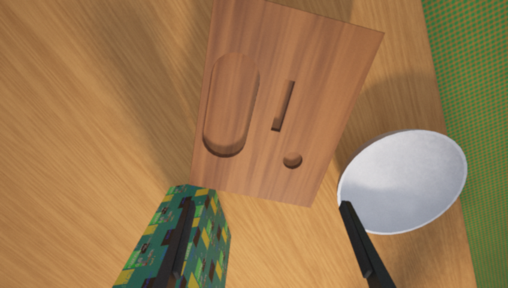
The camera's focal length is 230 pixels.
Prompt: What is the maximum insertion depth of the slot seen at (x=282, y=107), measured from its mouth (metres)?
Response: 0.008 m

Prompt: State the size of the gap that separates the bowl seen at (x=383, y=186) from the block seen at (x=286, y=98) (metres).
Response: 0.033 m

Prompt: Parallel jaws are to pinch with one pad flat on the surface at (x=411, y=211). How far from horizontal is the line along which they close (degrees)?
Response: 30°

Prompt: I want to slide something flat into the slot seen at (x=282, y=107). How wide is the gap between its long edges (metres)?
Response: 0.008 m

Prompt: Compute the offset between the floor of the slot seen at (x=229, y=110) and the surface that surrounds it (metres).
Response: 0.007 m

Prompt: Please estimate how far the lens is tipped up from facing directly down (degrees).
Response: 25°

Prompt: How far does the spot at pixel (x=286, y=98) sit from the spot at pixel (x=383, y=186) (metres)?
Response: 0.202 m

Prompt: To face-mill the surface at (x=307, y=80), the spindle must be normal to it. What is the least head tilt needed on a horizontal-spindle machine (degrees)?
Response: 90°

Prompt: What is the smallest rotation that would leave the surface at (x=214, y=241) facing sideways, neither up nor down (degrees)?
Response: 0°

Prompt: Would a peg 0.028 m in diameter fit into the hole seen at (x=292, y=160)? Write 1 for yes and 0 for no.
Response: 0

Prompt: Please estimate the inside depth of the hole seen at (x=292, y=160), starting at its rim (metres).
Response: 0.006 m

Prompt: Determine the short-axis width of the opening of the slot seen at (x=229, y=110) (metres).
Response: 0.038 m

